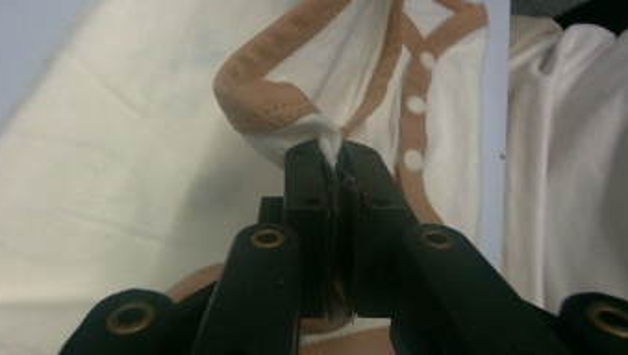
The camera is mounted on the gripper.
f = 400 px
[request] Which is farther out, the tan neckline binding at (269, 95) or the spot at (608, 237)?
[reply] The more distant is the spot at (608, 237).
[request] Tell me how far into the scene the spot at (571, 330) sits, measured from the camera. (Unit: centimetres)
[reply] It's roughly 5.9 cm from the lens.
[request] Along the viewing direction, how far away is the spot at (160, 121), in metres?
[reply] The camera is 0.177 m from the spot at (160, 121).
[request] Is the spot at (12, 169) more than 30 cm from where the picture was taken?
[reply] No.
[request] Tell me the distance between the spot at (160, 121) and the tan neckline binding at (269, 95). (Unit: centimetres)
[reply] 9.4 cm
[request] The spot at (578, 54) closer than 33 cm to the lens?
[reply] Yes.
